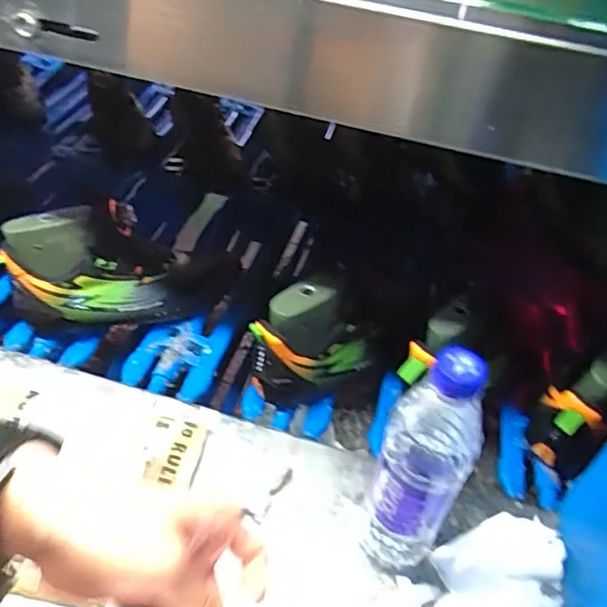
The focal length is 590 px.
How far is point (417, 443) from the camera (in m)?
0.40
